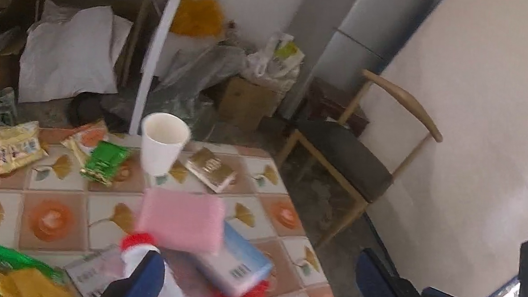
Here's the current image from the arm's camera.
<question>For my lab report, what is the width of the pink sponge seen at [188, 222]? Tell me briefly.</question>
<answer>I'd put it at 4.1 in.</answer>
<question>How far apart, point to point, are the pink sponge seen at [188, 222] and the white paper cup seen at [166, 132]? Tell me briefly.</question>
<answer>roughly 6.5 in</answer>
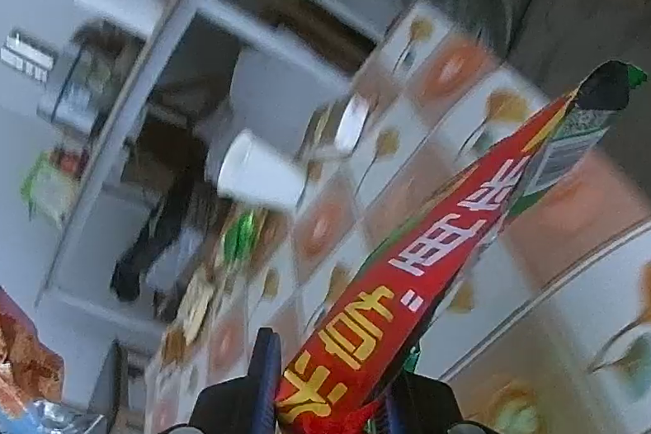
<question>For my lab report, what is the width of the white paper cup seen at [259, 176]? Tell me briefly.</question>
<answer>I'd put it at 2.7 in.</answer>
